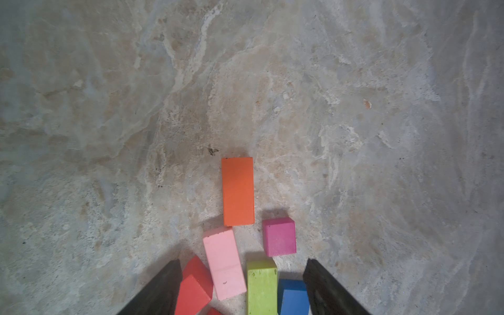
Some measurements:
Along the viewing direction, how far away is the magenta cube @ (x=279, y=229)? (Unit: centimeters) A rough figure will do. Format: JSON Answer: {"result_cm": 17}
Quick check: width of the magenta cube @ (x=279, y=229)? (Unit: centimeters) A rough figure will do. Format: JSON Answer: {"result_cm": 3}
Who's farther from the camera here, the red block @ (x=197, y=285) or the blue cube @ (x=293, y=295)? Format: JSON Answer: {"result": "blue cube"}
